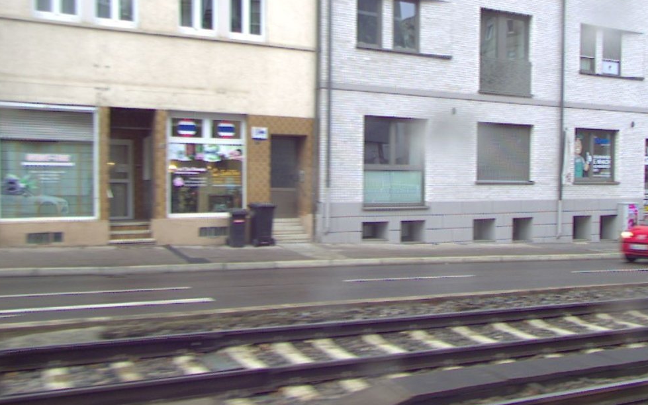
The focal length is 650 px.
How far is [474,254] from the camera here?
55.7 ft

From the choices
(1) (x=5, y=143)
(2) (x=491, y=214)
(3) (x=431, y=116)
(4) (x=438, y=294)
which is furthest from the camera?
(2) (x=491, y=214)

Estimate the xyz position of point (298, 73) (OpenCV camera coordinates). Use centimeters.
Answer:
(-69, -329, 1738)

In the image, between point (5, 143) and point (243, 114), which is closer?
point (5, 143)

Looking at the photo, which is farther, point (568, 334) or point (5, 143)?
point (5, 143)

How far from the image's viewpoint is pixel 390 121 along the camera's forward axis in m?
18.9

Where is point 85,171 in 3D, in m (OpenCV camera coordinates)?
(-5.58, -0.70, 15.22)

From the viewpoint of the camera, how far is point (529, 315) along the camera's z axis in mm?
8737

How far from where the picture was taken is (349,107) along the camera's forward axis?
18.0 m

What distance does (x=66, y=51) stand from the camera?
14663mm

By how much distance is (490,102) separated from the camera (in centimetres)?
2043

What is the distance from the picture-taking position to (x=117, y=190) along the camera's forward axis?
17258 mm

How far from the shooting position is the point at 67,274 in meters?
12.0

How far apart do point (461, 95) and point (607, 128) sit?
6833 mm

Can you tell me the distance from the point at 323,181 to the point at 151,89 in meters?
5.06

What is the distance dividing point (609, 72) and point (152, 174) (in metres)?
16.2

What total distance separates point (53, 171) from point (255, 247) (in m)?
4.92

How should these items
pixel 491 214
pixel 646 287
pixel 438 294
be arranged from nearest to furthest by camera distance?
1. pixel 438 294
2. pixel 646 287
3. pixel 491 214

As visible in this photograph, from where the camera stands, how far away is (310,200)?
17.6 metres

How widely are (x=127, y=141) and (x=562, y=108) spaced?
14.0m

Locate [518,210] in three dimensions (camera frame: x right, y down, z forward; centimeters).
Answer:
(626, 26, 2103)

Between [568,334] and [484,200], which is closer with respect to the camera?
[568,334]

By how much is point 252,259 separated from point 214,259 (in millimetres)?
854
